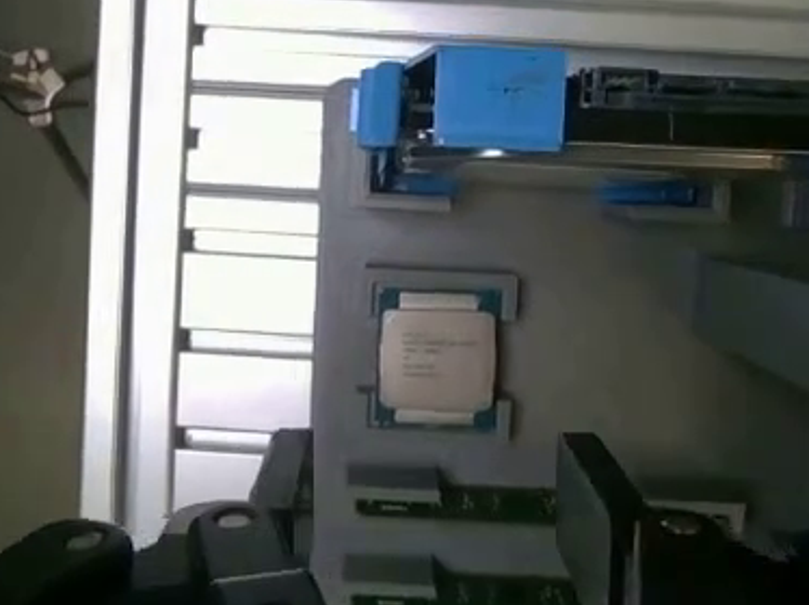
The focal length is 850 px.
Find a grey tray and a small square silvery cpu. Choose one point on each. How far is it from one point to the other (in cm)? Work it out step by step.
Grey tray: at (628, 338), depth ≈ 32.4 cm
Small square silvery cpu: at (435, 355), depth ≈ 31.3 cm
Difference across the image ≈ 7.5 cm
Depth difference = 32.4 - 31.3 = 1.1 cm
Straight-line distance = √(difference across the image² + depth difference²) = √(7.5² + 1.1²) = 7.6 cm
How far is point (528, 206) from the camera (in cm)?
32.3
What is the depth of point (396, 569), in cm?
32.1
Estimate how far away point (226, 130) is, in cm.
33.3
